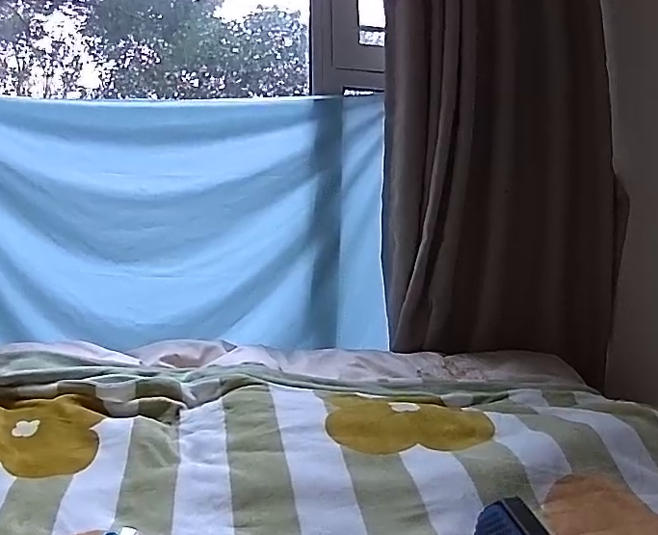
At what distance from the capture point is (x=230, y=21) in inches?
53.76

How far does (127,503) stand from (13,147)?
3.204 feet

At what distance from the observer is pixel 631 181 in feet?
4.067

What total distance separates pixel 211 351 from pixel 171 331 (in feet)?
0.900

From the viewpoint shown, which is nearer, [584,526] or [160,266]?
[584,526]

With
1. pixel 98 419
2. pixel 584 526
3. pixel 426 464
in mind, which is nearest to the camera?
pixel 584 526

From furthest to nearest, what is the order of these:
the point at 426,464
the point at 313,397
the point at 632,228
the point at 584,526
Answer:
the point at 632,228
the point at 313,397
the point at 426,464
the point at 584,526

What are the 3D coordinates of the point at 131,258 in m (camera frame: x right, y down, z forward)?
(-0.455, -0.025, 1.323)

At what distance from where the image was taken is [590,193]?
1305 mm

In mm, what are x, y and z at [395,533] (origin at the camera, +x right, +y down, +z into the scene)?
(79, 280, 590)

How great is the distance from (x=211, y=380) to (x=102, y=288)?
54.2 cm

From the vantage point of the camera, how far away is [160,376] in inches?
36.00

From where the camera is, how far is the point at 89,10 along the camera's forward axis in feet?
4.203

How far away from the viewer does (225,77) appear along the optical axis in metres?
1.379

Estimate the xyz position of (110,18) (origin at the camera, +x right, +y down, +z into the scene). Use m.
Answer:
(-0.506, -0.626, 1.297)

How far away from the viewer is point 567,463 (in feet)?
2.239

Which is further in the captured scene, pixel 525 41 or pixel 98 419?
pixel 525 41

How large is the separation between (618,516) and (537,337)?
0.786m

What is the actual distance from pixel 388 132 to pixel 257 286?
0.471 m

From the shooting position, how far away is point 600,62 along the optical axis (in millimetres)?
1251

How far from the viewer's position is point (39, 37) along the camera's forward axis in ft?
4.139

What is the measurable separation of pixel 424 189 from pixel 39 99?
0.905 metres

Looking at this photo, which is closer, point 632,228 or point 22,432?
point 22,432
